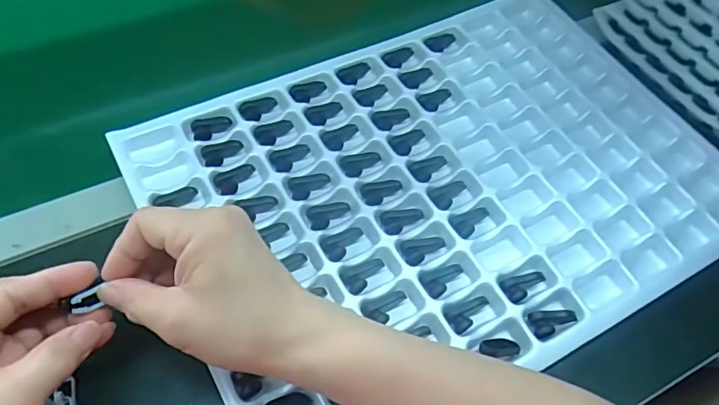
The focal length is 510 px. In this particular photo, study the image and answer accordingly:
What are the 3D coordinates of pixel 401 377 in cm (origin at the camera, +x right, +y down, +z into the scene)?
(2.1, 9.4, 26.7)

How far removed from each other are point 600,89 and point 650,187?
122 millimetres

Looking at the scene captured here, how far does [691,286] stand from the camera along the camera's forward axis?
40.3 cm

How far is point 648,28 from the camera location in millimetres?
529

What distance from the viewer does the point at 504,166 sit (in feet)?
1.522

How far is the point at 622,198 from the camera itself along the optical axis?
1.452ft

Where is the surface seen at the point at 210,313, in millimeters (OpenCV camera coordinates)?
(-78, 58, 255)

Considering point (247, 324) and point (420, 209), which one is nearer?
point (247, 324)

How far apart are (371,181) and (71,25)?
565 mm

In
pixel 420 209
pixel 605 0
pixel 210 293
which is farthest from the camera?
pixel 605 0

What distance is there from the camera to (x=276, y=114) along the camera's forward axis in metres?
0.459

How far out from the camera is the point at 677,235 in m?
0.436

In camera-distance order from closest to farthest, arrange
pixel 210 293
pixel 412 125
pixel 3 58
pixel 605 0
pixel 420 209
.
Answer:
pixel 210 293 → pixel 420 209 → pixel 412 125 → pixel 605 0 → pixel 3 58

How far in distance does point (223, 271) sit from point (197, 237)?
2.3cm

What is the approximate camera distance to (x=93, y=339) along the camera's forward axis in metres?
0.277

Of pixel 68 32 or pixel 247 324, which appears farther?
pixel 68 32

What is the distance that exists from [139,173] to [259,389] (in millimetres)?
200

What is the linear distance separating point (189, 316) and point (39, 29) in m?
0.655

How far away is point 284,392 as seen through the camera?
12.61 inches

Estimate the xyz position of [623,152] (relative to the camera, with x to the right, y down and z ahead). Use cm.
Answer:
(23.5, -4.3, 47.8)

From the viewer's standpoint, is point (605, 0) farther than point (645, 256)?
Yes

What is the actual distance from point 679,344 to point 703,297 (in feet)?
0.155

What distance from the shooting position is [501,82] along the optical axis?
0.510 metres
